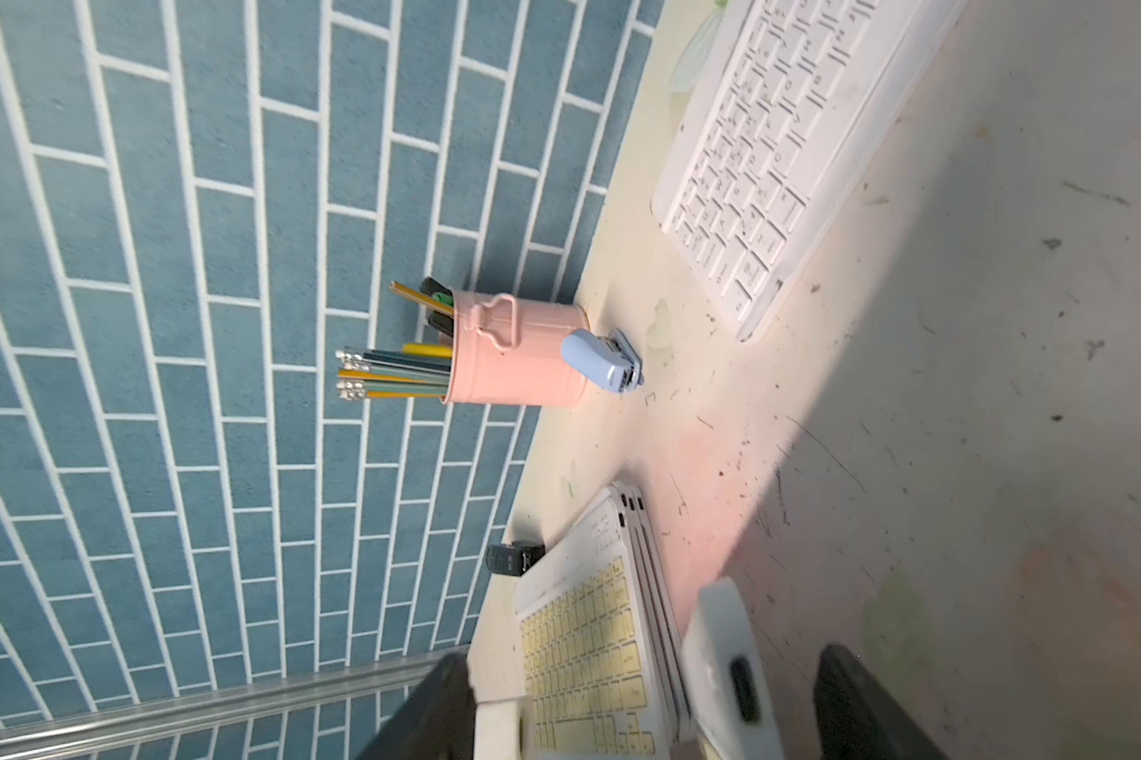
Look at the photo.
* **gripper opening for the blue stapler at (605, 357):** 2.4 in
